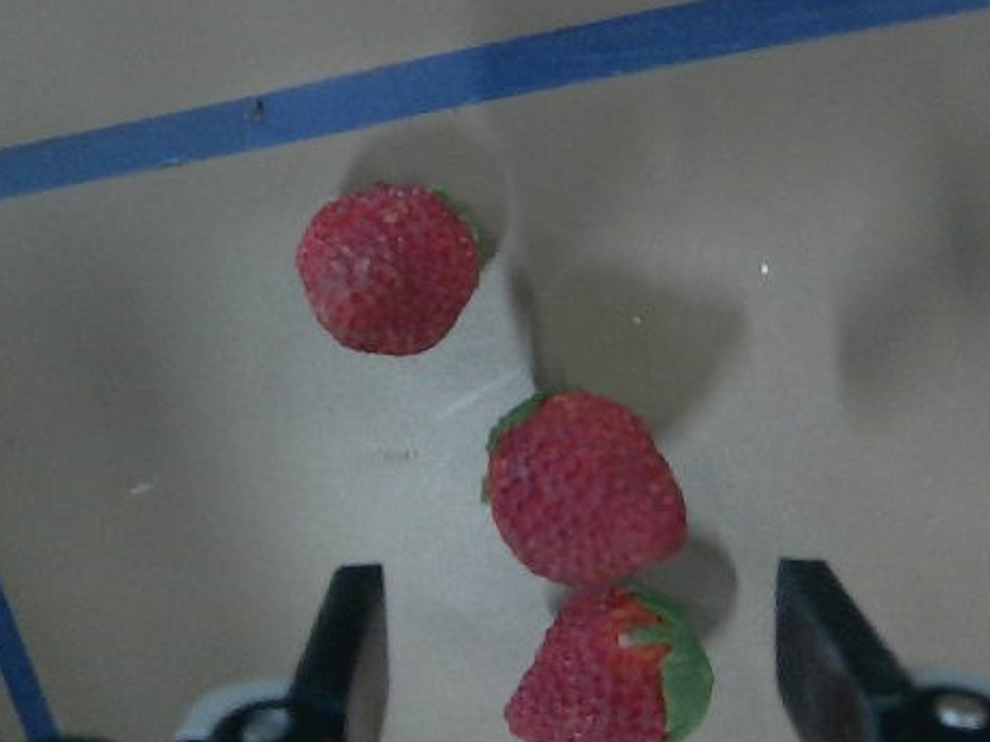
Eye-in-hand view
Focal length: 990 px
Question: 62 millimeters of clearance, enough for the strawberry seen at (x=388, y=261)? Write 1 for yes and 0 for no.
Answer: 1

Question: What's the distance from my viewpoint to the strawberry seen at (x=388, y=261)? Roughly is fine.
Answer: ~162 millimeters

